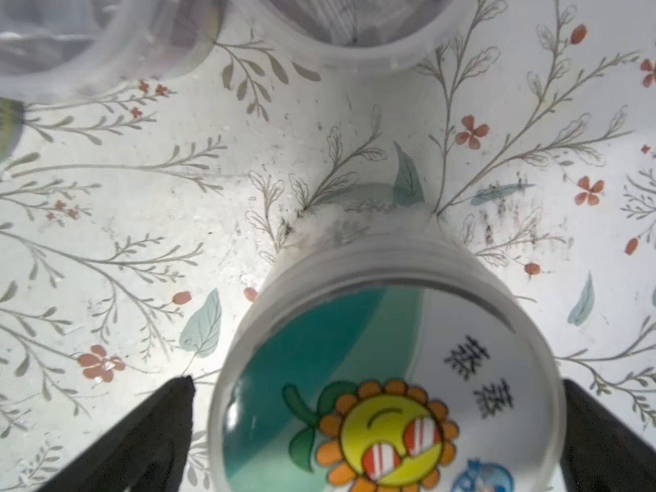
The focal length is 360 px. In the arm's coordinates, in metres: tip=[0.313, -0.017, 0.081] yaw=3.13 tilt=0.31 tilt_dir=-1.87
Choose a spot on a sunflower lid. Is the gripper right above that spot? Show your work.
Sunflower lid: at (389, 413)
Where the gripper would land: (378, 401)
Error right in the picture ≈ 0.001 m
Error up in the picture ≈ 0.010 m, after correcting for the viewing angle (in raw pixels, the point is below the landing spot)
Picture right, in the arm's axes = (cos(yaw), sin(yaw)) = (cos(3.13), sin(3.13)) = (-1.000, 0.012)
Picture up, in the arm's axes = (-sin(yaw), cos(yaw)) = (-0.012, -1.000)
Move = error right × picture right + error up × picture up = 0.001 × (-1.000, 0.012) + 0.010 × (-0.012, -1.000) = (-0.001, -0.010) m
Goal = tip + move = (0.313, -0.017) + (-0.001, -0.010) = (0.312, -0.027) m
Length of the move = √((-0.001)² + (-0.010)²) = 0.010 m
Lined up (within 0.02 m)? 0.010 < 0.02, so yes
